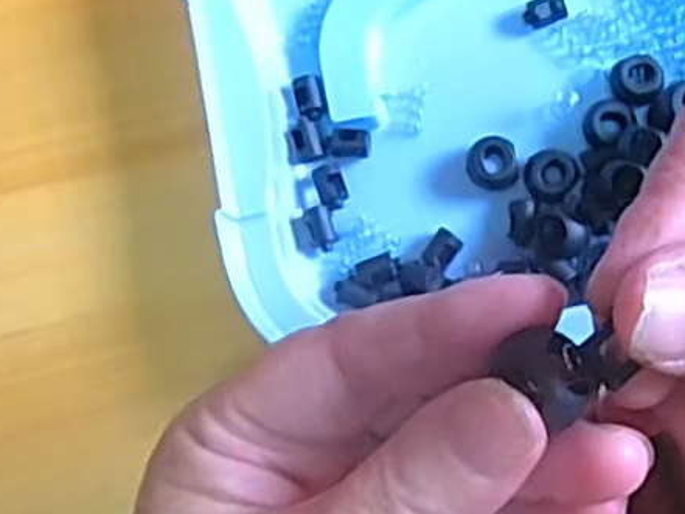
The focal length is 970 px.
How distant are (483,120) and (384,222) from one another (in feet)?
0.162

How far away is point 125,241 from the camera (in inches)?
13.68

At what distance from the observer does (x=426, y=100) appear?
1.101 feet

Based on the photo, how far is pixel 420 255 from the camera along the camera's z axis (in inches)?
12.72

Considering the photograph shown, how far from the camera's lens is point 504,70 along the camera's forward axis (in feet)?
1.099

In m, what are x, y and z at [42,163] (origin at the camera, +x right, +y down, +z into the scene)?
(-0.101, -0.033, 0.358)

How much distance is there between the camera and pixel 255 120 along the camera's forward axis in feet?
1.079

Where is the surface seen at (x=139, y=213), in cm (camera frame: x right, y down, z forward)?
(-6.7, -1.6, 34.7)

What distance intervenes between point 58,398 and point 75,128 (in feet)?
0.305

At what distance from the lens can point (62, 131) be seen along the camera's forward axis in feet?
1.173

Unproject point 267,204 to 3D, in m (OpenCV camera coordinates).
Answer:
(-0.022, -0.017, 0.320)

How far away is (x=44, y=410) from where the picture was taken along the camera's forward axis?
1.129ft

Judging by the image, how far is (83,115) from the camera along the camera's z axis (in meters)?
0.357

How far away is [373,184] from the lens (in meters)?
0.332
